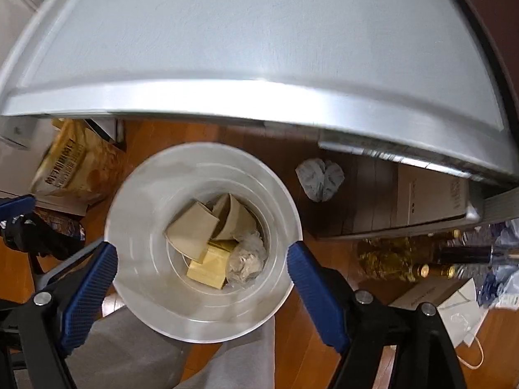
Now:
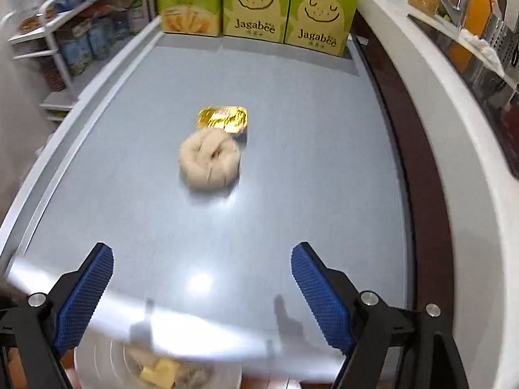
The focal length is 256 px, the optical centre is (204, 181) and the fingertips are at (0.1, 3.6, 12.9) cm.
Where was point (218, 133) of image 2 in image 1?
out of view
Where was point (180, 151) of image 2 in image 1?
out of view
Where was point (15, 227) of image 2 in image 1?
[15, 70]
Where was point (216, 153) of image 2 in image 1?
out of view
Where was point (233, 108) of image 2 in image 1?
out of view
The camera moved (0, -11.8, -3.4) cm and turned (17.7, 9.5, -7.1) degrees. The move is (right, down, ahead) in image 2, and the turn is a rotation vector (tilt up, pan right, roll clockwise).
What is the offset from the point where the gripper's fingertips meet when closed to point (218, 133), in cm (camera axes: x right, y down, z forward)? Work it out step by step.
Match in image 1: out of view, so can't triangulate
Depth by eye ≈ 22.3 cm
Right of the camera = (x - centre x) * depth / focal length = (218 - 204) * 22.3 / 256 = 1.2 cm
Down from the camera = (y - centre y) * depth / focal length = (133 - 181) * 22.3 / 256 = -4.2 cm
From the fingertips = (right, down, depth) - fingertips = (1.2, -4.2, 22.3) - (0.1, 3.6, 12.9) = (1.1, -7.8, 9.4) cm
Between the fingers? no
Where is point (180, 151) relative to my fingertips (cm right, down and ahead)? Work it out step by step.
Match in image 1: out of view, so can't triangulate
Depth by eye ≈ 22.1 cm
Right of the camera = (x - centre x) * depth / focal length = (180 - 204) * 22.1 / 256 = -2.1 cm
Down from the camera = (y - centre y) * depth / focal length = (151 - 181) * 22.1 / 256 = -2.6 cm
From the fingertips = (right, down, depth) - fingertips = (-2.1, -2.6, 22.1) - (0.1, 3.6, 12.9) = (-2.2, -6.2, 9.2) cm
Between the fingers? no
